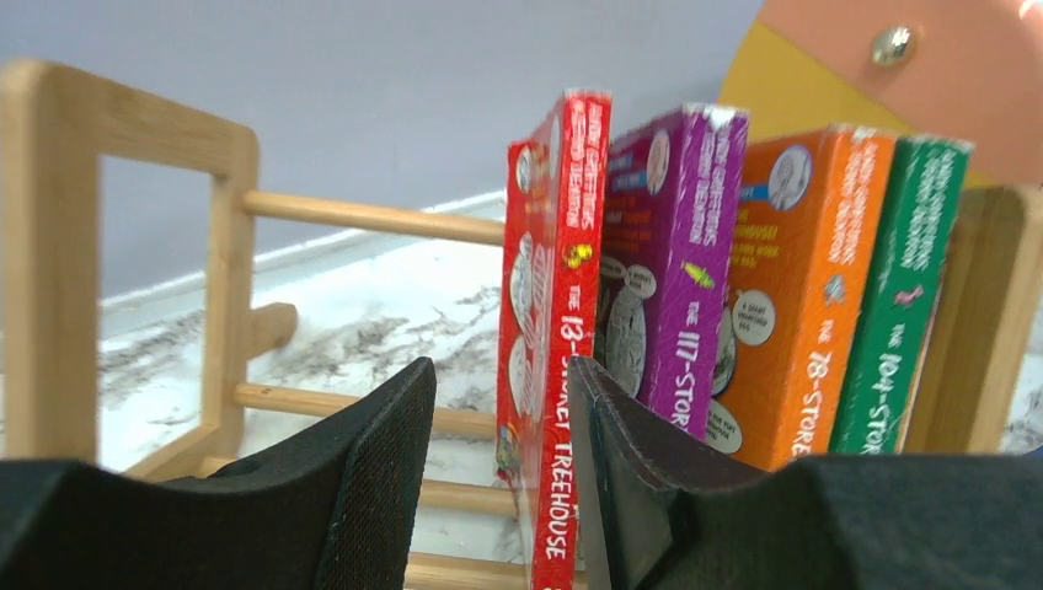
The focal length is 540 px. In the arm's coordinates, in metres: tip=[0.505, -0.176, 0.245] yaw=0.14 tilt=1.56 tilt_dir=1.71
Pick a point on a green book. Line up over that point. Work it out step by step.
Green book: at (929, 169)
Spot straight below the gripper: (483, 564)
Error right in the image ≈ 0.141 m
Error up in the image ≈ 0.065 m
Image right, in the arm's axes = (cos(yaw), sin(yaw)) = (cos(0.14), sin(0.14)) = (0.990, 0.140)
Image up, in the arm's axes = (-sin(yaw), cos(yaw)) = (-0.140, 0.990)
Move = error right * image right + error up * image up = 0.141 * (0.990, 0.140) + 0.065 * (-0.140, 0.990) = (0.130, 0.084) m
Goal = tip + move = (0.505, -0.176) + (0.130, 0.084) = (0.635, -0.092) m
Length of the move = sqrt(0.130^2 + 0.084^2) = 0.155 m
Lined up already (within 0.02 m)? 0.155 >= 0.02, so no
